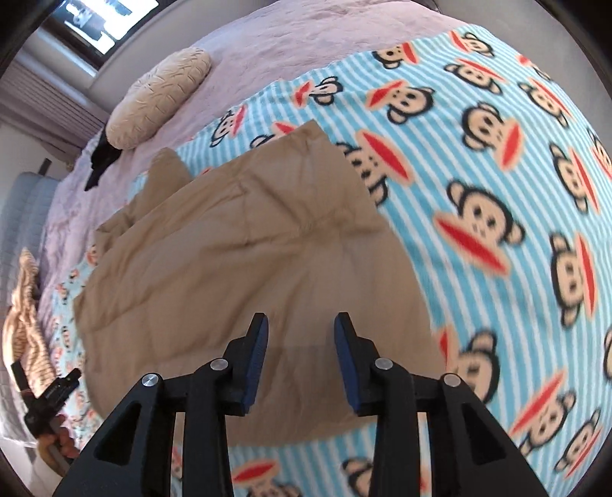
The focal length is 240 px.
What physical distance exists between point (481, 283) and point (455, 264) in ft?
0.09

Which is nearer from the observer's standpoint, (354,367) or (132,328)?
(354,367)

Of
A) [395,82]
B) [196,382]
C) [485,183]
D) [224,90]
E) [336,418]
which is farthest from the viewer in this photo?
[224,90]

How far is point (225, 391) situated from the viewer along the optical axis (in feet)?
0.21

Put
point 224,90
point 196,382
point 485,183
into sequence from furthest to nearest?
1. point 224,90
2. point 485,183
3. point 196,382

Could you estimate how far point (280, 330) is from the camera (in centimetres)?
14.8

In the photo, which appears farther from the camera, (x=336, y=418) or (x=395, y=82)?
(x=395, y=82)

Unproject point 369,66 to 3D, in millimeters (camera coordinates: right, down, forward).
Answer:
(98, -272, 234)

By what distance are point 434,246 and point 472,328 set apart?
0.07 meters

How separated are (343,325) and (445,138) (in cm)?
20.7

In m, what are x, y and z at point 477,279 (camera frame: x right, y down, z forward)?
(0.141, 0.014, 0.148)

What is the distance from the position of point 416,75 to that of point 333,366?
0.33m

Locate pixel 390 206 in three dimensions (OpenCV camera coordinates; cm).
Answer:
(7.9, -4.8, 19.2)

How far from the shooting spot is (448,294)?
0.16m

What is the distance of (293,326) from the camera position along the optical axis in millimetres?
148

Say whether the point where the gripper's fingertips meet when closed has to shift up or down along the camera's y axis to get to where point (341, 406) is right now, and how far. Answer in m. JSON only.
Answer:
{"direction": "down", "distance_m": 0.061}

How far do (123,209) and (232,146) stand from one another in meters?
0.20

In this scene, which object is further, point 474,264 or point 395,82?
point 395,82

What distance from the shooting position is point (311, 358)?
5.60 inches

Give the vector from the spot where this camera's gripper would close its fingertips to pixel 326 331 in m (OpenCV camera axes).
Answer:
(0.016, 0.007, 0.012)

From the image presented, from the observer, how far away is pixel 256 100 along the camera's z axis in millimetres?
297

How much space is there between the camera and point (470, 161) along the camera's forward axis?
16.3 centimetres

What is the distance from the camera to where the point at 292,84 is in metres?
0.28

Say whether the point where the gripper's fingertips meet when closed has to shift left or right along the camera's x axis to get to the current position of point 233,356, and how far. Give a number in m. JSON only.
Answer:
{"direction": "left", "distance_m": 0.025}

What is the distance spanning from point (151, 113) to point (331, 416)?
626 millimetres

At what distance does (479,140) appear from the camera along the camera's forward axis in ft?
0.52

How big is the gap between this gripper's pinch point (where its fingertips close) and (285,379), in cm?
4.6
